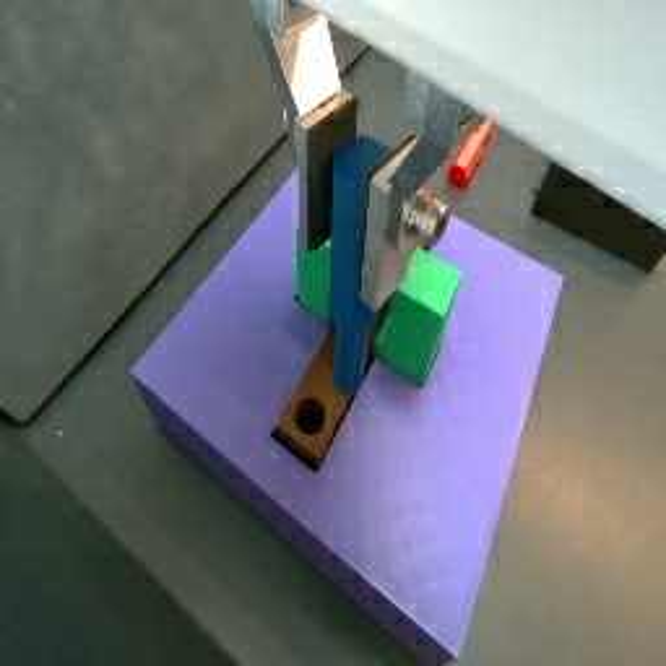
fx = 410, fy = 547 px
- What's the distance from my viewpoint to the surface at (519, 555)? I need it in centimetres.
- 27.2 centimetres.
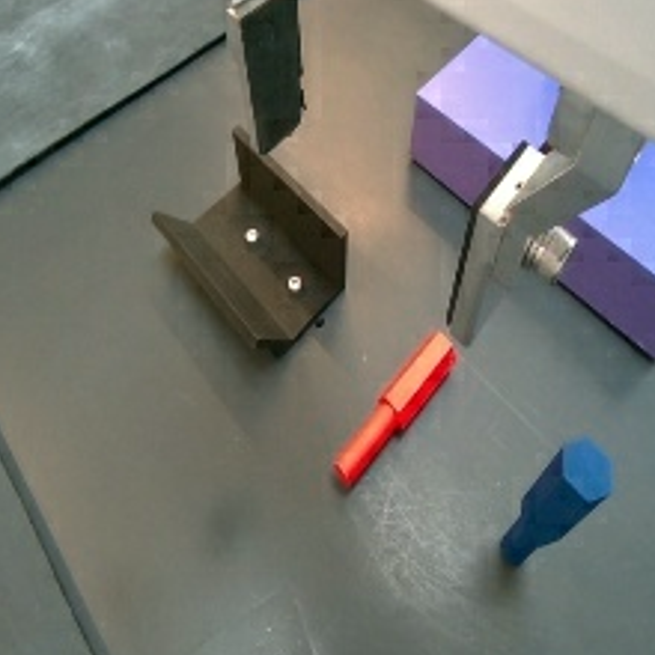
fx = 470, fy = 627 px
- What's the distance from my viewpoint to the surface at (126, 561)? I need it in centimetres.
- 28.0 centimetres.
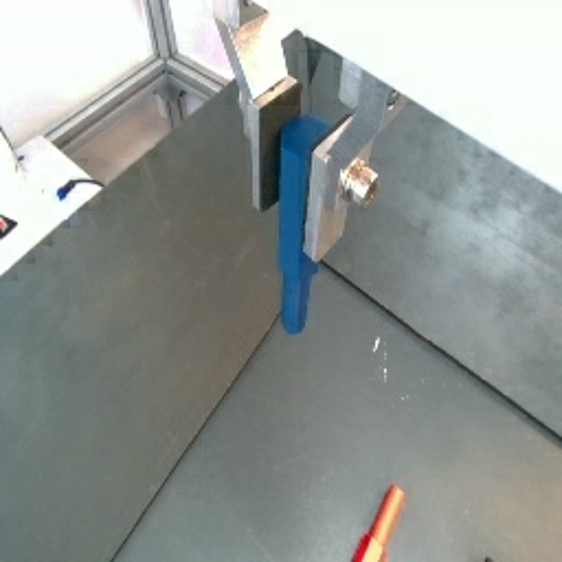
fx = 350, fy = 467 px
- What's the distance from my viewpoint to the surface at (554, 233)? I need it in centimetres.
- 35.9 centimetres.
